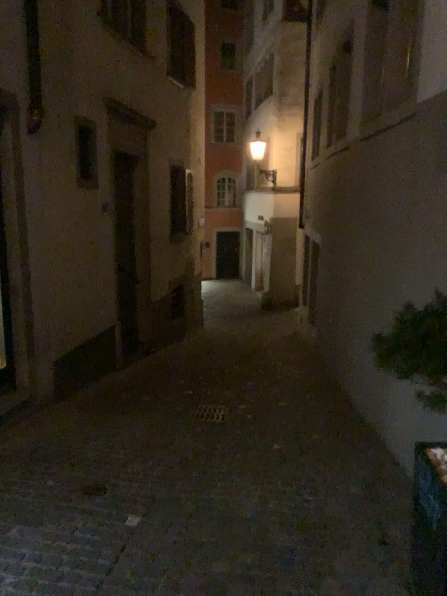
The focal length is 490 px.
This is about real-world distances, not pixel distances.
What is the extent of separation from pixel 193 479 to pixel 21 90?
3580 mm

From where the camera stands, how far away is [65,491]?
3332 millimetres

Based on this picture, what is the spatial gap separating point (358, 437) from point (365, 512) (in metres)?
1.41

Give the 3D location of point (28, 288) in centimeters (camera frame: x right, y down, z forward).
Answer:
(-186, -3, 469)

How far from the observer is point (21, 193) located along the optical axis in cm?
449

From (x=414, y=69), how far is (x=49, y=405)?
4.44 m

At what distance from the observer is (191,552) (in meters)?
2.73

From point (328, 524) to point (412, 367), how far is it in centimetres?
161

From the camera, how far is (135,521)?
3031 millimetres

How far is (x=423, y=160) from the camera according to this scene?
3.62 metres

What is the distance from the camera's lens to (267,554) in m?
2.72

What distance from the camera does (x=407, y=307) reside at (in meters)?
2.10

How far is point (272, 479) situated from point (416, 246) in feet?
6.74

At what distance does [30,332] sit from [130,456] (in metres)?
1.68

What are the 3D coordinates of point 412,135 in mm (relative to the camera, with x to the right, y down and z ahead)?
(1448, -1195, 3746)

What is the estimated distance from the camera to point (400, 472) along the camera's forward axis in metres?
3.72

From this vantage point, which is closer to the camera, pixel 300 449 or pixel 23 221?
pixel 300 449

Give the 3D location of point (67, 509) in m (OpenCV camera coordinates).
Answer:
(-0.98, 1.39, 3.11)

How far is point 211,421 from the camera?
487 centimetres
